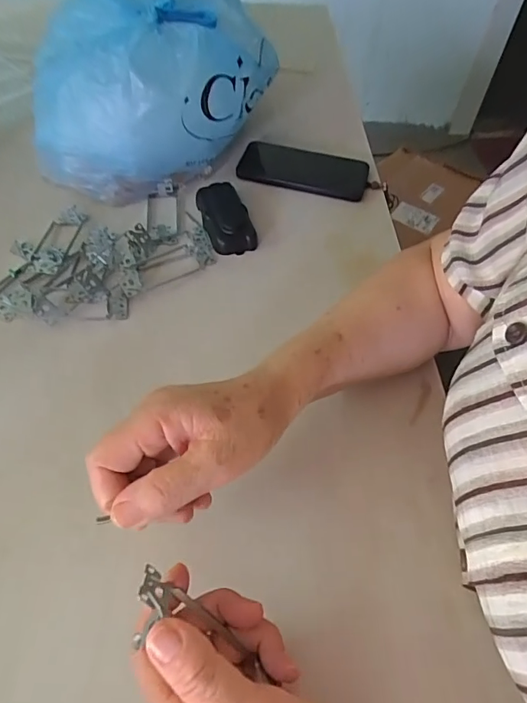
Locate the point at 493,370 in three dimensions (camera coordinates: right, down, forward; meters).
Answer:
(0.134, 0.011, 0.269)

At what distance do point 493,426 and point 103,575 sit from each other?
0.946 ft

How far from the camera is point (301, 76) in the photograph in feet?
2.648

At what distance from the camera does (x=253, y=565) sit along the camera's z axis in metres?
0.349

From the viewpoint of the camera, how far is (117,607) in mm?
332

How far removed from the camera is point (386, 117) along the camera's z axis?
181.8 centimetres

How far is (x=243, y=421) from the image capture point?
277mm

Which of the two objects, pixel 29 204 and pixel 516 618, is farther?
pixel 29 204

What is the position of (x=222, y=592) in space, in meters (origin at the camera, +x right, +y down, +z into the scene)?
(-0.025, 0.147, 0.280)

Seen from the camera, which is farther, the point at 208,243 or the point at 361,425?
the point at 208,243

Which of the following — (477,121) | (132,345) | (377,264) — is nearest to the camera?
(132,345)

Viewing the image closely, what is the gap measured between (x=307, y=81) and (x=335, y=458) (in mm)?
749

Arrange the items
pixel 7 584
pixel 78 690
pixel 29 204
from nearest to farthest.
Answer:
pixel 78 690 < pixel 7 584 < pixel 29 204

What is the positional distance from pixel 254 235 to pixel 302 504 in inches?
12.21

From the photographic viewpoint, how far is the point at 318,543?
1.161 ft

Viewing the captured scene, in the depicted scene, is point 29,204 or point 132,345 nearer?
point 132,345

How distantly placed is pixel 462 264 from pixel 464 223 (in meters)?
0.035

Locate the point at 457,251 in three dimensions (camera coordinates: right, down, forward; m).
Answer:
(0.145, -0.074, 0.344)

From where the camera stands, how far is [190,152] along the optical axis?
554 millimetres

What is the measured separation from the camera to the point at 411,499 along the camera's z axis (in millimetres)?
368

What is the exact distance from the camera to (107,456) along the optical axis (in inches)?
10.37

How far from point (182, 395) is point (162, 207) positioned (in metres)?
0.382
